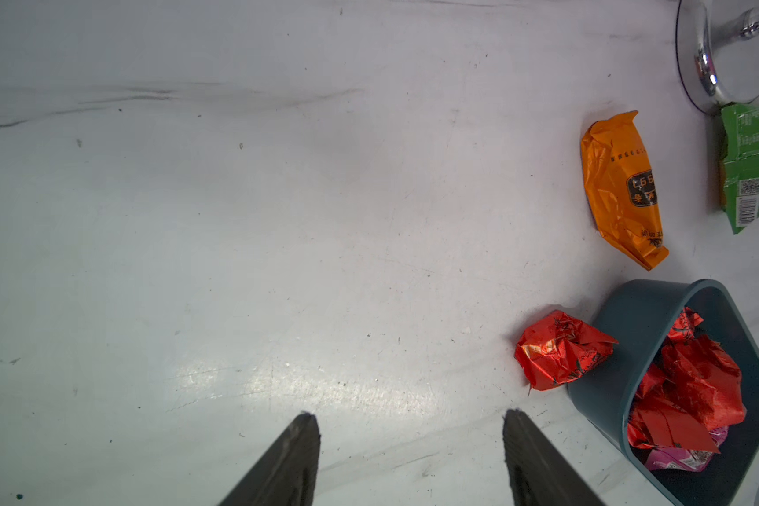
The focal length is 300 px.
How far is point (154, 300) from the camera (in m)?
0.17
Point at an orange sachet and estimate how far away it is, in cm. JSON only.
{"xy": [615, 160], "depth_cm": 24.8}
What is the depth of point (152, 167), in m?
0.16
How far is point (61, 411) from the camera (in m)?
0.16
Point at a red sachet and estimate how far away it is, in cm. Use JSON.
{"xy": [562, 347], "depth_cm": 25.4}
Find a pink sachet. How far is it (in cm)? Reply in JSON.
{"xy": [665, 457], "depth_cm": 30.8}
